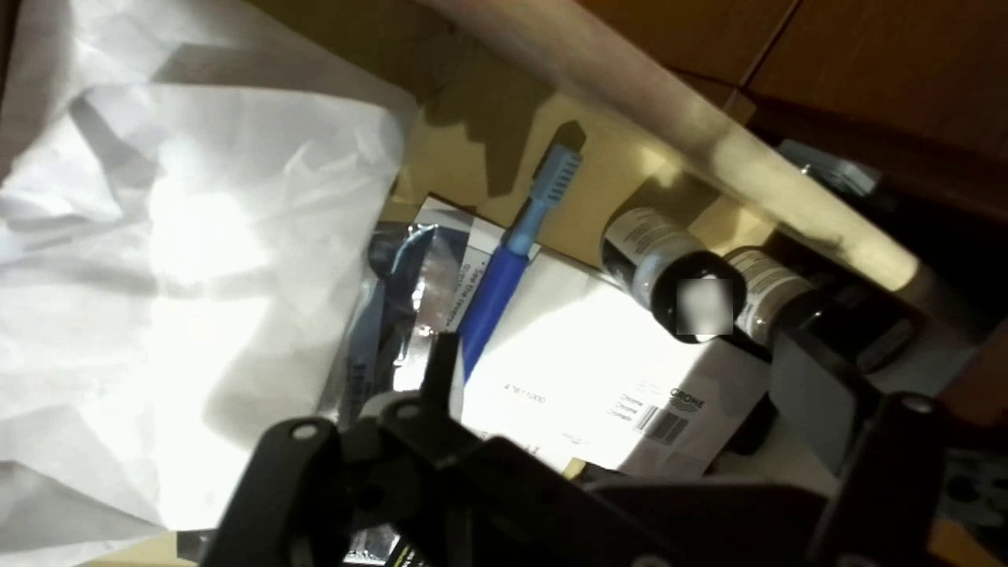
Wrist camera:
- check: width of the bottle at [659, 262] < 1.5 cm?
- no
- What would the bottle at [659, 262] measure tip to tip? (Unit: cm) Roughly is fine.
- 6 cm
